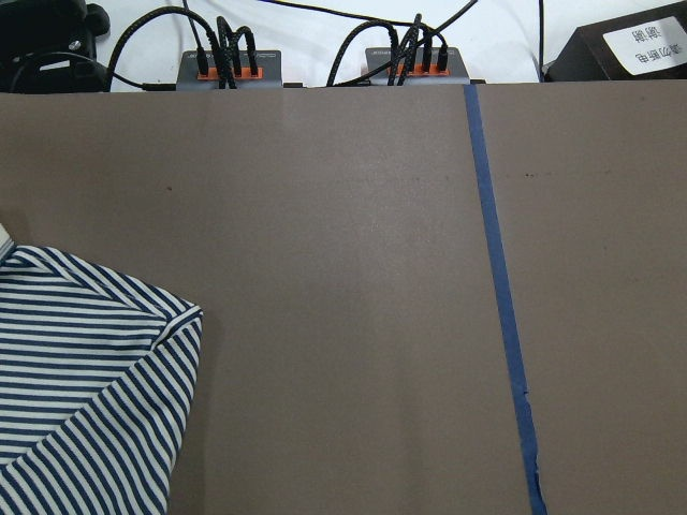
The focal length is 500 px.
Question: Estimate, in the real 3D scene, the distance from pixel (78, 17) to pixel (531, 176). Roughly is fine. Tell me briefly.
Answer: Close to 0.39 m.

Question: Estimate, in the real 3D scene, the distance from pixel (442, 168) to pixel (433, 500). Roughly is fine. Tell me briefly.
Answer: Close to 0.21 m.

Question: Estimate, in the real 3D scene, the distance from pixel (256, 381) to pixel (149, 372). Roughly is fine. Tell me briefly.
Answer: Close to 0.06 m.

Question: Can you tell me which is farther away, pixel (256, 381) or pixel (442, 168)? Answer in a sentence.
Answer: Pixel (442, 168) lies farther out.

